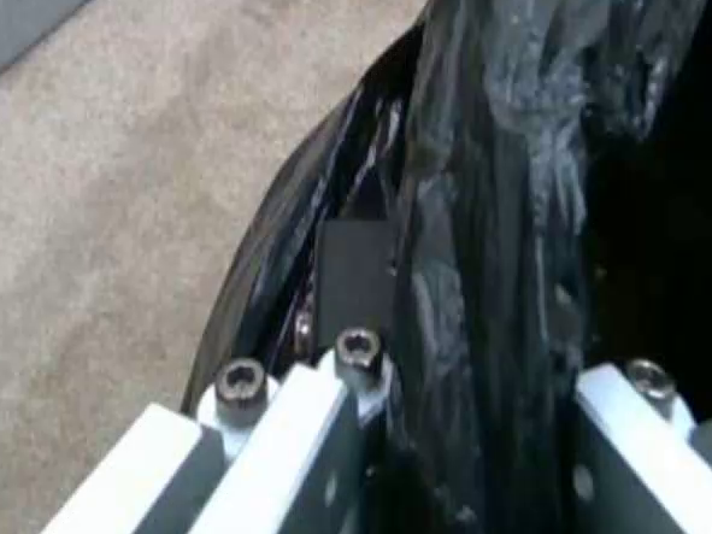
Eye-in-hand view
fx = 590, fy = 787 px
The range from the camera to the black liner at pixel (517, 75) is 86 millimeters.
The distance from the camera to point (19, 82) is 520 millimeters.
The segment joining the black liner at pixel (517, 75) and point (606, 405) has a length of 38 millimeters.
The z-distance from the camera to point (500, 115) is 86 millimeters.
